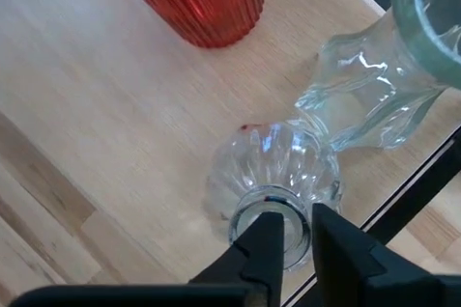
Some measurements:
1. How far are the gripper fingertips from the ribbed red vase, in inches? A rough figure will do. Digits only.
4
